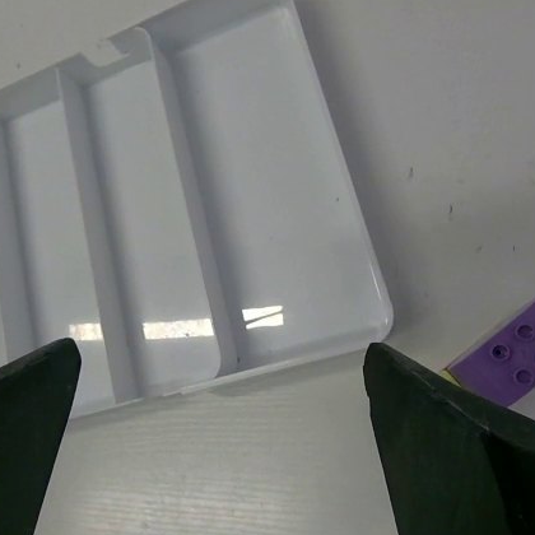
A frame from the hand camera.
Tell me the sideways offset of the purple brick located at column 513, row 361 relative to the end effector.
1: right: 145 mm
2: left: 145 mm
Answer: 1
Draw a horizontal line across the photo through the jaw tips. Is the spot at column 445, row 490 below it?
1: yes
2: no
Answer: 1
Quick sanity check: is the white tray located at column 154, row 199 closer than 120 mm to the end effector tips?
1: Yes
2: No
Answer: 2
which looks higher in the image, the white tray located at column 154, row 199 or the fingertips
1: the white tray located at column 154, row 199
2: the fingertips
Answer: 1
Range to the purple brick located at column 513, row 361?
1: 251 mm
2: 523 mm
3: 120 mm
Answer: 1
